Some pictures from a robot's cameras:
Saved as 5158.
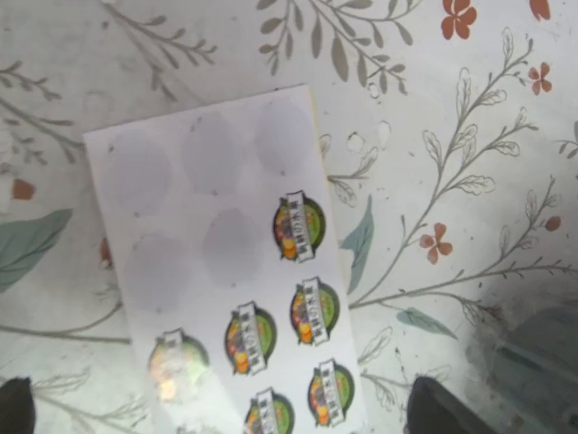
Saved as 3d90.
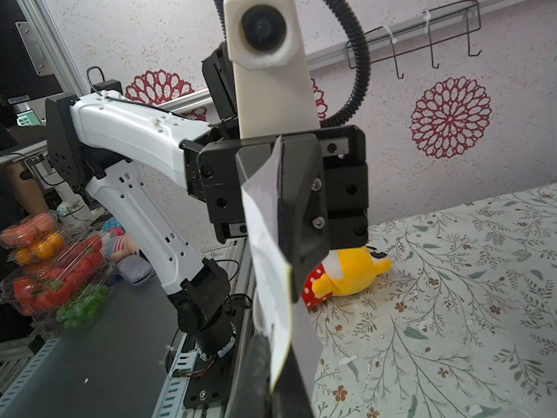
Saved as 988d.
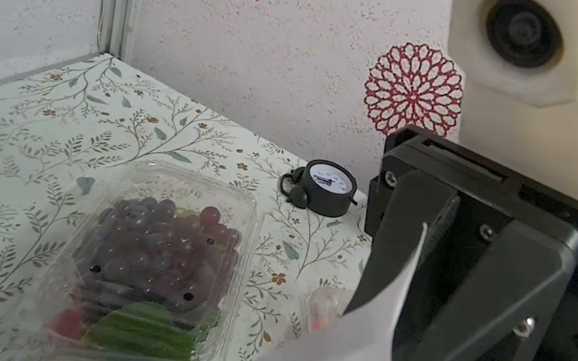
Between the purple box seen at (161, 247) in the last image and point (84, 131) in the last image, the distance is 294mm.
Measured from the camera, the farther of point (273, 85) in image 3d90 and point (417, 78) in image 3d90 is point (417, 78) in image 3d90.
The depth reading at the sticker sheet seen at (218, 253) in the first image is 125mm.
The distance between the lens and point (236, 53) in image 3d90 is 137mm.
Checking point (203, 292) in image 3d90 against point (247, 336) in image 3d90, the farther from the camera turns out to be point (247, 336) in image 3d90.
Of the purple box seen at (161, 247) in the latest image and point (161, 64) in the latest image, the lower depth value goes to the purple box seen at (161, 247) in the latest image.
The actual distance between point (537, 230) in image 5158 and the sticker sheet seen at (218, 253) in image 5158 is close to 129mm.
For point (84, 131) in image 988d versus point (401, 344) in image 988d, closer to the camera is point (401, 344) in image 988d.
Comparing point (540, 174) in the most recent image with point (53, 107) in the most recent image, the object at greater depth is point (53, 107) in the most recent image.
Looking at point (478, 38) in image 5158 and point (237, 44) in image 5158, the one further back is point (478, 38) in image 5158.
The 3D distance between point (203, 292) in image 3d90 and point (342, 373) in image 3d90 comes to 227mm.
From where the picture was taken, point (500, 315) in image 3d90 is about 446mm away.
